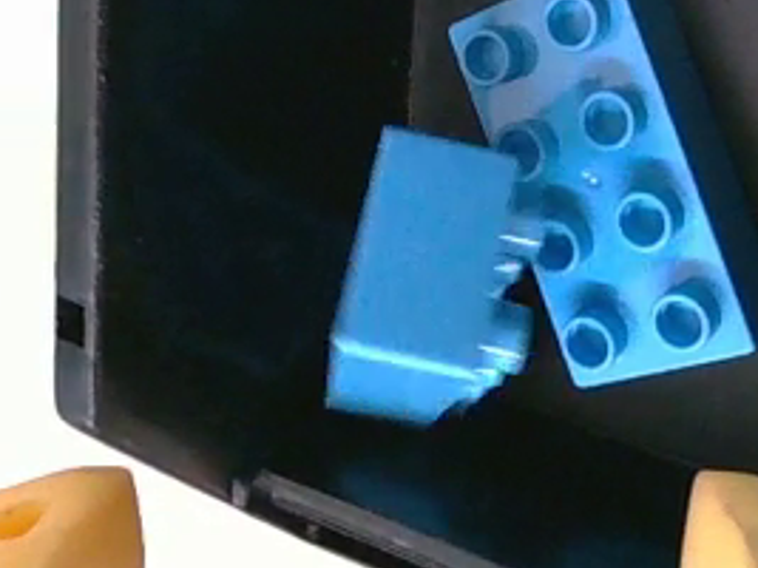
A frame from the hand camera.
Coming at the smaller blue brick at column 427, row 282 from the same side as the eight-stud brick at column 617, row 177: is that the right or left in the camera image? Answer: right
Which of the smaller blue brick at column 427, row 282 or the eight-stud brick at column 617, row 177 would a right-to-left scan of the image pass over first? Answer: the eight-stud brick
